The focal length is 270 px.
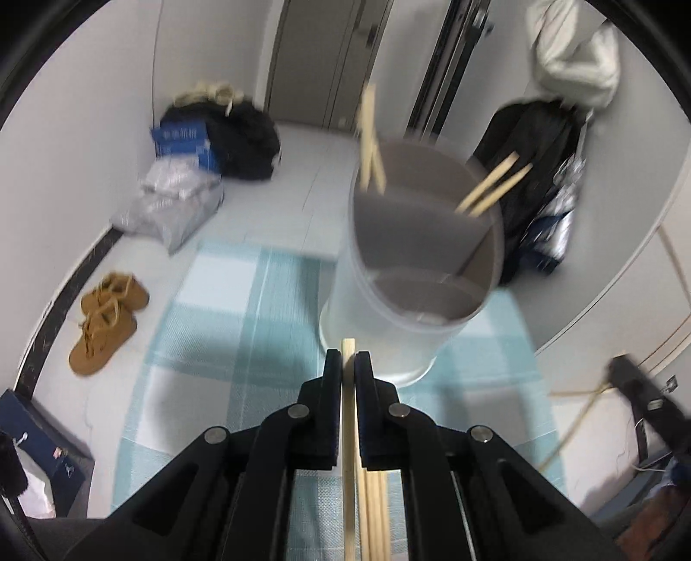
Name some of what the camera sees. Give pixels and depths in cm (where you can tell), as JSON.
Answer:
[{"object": "counter", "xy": [207, 345], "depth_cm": 22.3}, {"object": "divided grey utensil holder", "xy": [415, 276]}]

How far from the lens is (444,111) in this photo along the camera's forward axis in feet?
2.288

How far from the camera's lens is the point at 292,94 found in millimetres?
1826

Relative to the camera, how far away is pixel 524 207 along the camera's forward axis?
0.376 metres

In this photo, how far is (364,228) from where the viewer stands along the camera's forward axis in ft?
0.612

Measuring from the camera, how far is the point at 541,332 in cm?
39.5

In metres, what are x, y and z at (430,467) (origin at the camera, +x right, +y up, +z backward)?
(0.021, -0.044, -0.054)

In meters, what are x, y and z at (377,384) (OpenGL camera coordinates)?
(0.012, -0.034, -0.096)

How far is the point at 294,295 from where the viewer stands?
0.947 feet

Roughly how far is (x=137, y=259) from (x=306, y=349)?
90.3 cm

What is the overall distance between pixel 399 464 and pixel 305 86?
2.544m

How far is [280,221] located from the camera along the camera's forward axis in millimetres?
1061

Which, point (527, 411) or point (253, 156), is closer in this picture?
point (527, 411)

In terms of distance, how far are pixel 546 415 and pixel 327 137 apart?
7.524 feet

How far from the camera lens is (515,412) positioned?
243 mm

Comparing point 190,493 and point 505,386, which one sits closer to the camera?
point 190,493

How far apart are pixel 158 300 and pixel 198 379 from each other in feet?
2.197

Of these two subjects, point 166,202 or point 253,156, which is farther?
point 253,156
